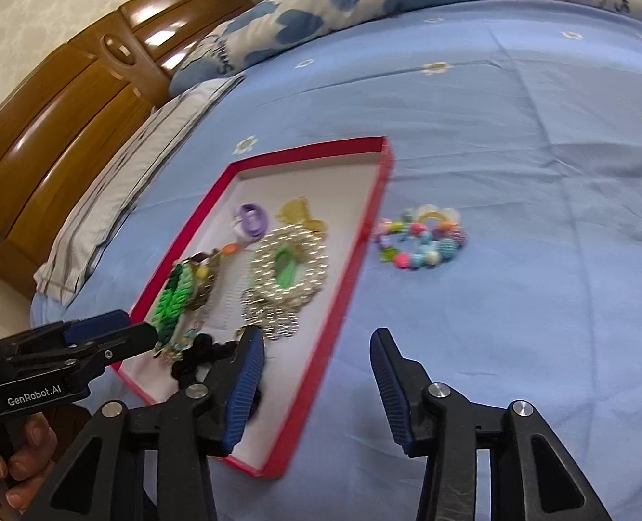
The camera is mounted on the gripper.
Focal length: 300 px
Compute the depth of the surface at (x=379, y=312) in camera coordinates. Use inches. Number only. 7.4
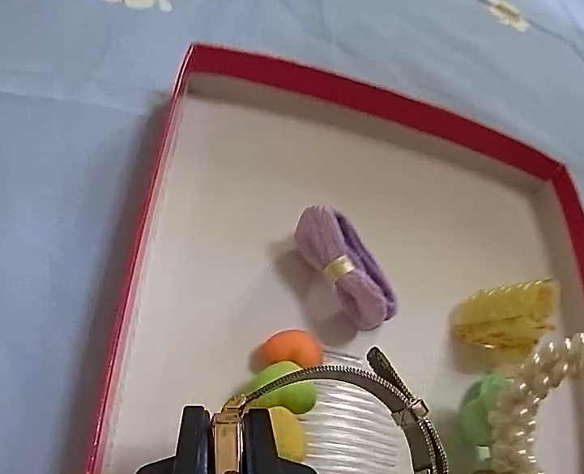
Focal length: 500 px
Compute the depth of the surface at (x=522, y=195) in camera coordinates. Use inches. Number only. 10.5
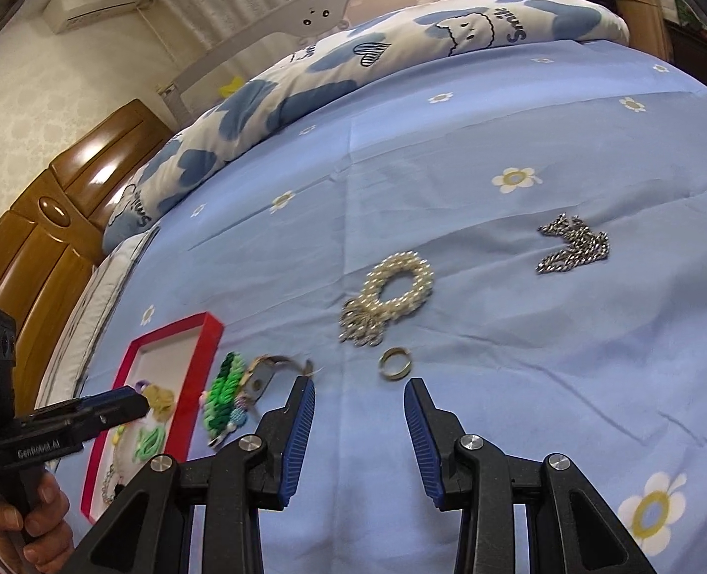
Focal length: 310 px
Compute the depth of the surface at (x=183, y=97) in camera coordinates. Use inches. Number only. 51.2
